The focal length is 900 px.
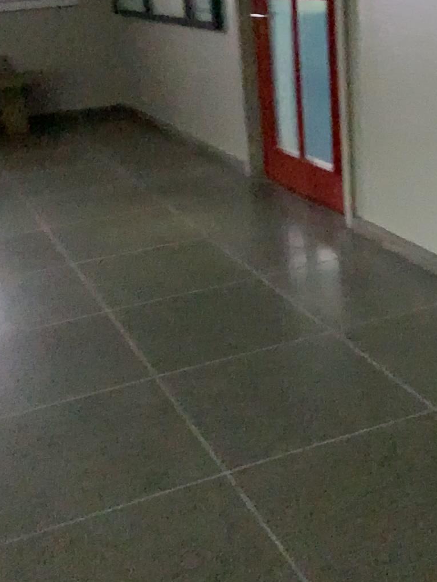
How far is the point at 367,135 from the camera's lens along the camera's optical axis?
13.6ft

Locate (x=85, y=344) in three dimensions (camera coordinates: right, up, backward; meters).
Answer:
(-0.50, -0.20, -3.45)

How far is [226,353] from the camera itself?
3.27m

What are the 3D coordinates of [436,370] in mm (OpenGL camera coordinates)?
(723, -263, -2997)

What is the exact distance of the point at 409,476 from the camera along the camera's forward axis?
8.02ft

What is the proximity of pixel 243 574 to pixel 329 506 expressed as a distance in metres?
0.32

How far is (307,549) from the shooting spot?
2.21 metres

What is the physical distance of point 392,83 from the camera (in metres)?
3.82

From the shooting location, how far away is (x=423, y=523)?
7.38 feet

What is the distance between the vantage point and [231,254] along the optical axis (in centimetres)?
423

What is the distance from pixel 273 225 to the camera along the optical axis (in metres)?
4.61

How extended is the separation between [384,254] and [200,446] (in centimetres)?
167

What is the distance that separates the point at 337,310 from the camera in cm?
352

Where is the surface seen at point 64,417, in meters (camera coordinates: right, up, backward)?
(-0.49, -0.40, -2.94)
